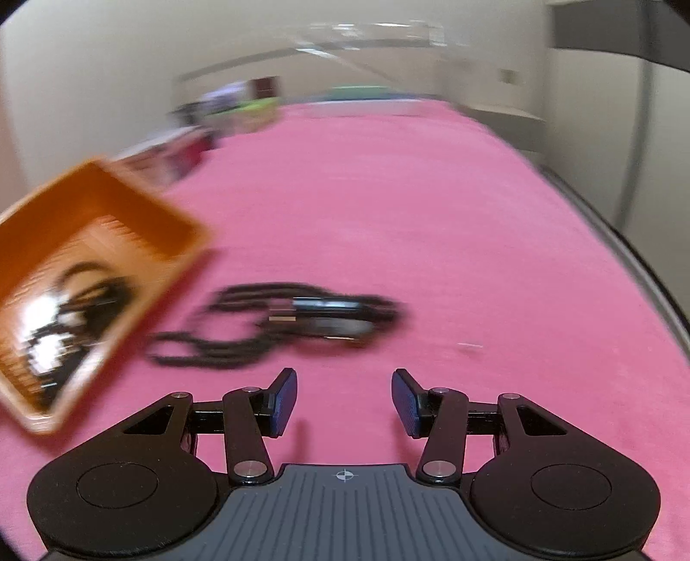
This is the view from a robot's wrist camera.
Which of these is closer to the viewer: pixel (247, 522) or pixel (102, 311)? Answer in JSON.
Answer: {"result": "pixel (247, 522)"}
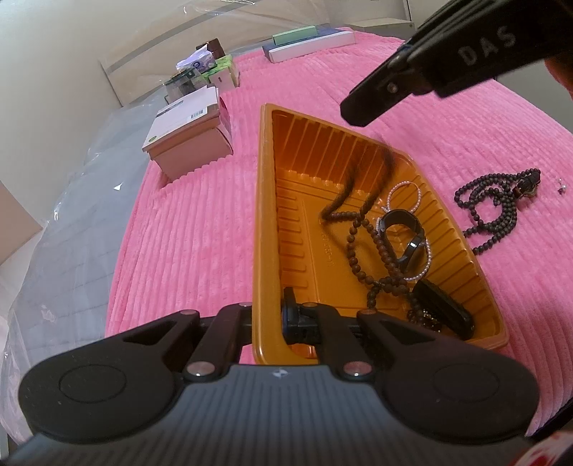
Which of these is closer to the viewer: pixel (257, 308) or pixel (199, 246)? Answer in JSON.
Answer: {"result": "pixel (257, 308)"}
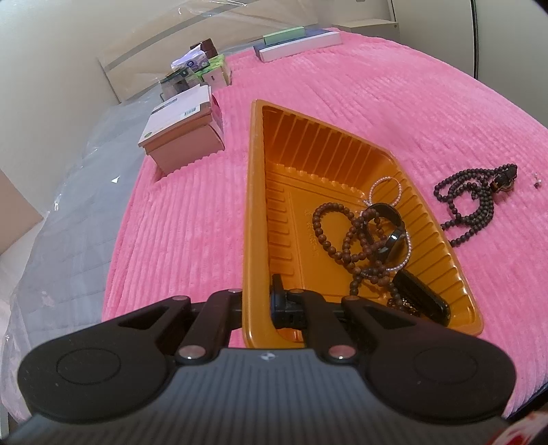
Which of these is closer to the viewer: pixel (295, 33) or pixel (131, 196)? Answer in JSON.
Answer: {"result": "pixel (131, 196)"}
